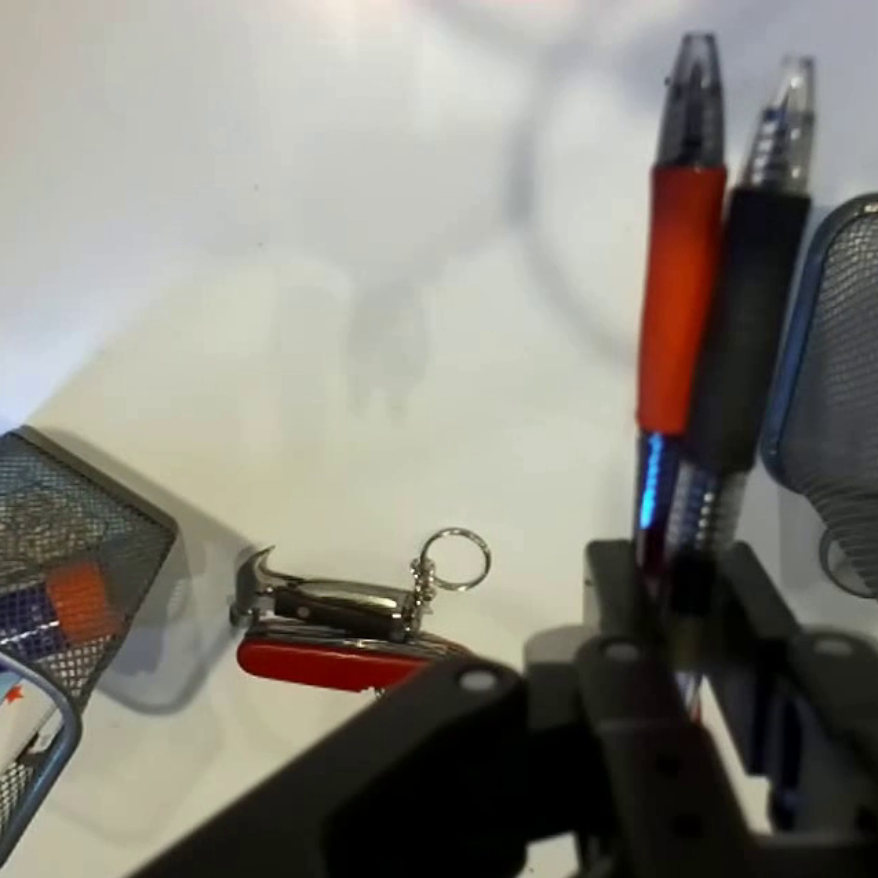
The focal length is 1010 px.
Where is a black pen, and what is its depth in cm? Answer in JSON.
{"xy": [771, 195], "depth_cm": 14.0}
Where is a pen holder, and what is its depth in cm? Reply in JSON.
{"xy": [11, 514], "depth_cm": 34.6}
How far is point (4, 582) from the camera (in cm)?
32.3
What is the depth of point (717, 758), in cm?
9.9
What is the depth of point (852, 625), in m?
0.369
